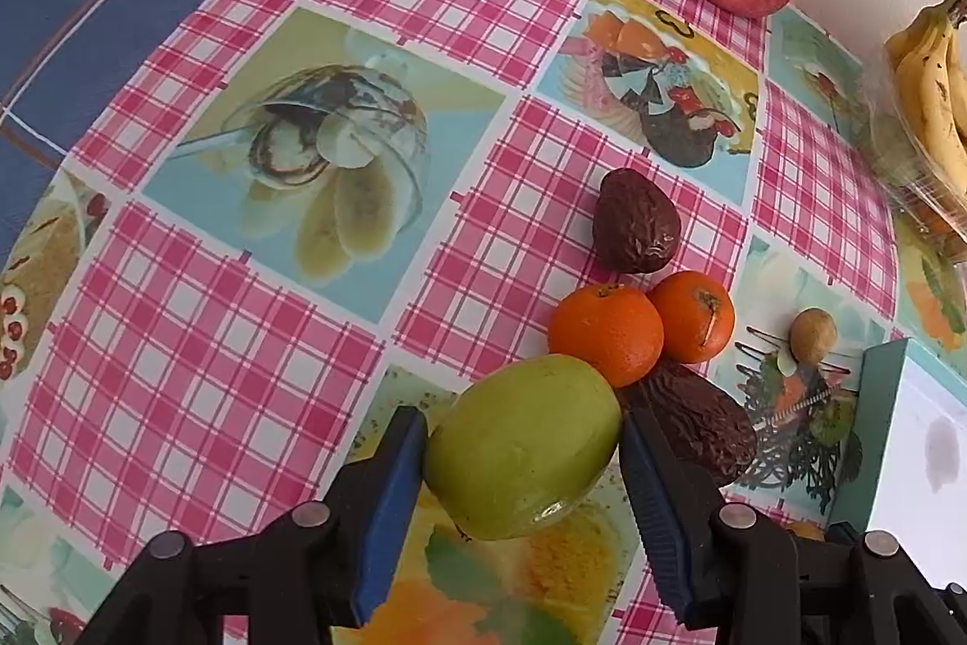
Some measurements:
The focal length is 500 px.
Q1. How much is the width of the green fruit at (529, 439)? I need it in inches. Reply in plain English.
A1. Something like 1.8 inches.

